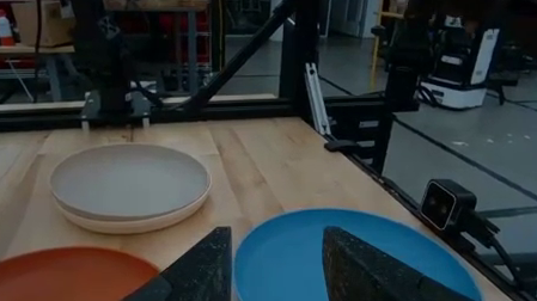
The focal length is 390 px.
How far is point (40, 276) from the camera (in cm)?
33.0
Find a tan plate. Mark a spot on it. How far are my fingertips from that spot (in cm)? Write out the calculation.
Where the fingertips would meet: at (283, 248), depth ≈ 11.0 cm
Tan plate: at (121, 182), depth ≈ 51.7 cm
Ahead = object depth − fingertip depth = 51.7 − 11.0 = 40.7 cm
Right of the fingertips ≈ -17.9 cm
Down from the fingertips ≈ -1.7 cm
Distance = √(ahead² + right² + down²) = √(40.7² + (-17.9)² + (-1.7)²) = 44.5 cm
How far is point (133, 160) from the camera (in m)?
0.558
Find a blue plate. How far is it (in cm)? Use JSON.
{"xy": [278, 259], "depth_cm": 36.5}
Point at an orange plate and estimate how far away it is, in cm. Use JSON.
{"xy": [60, 282], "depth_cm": 32.8}
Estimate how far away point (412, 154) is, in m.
2.778
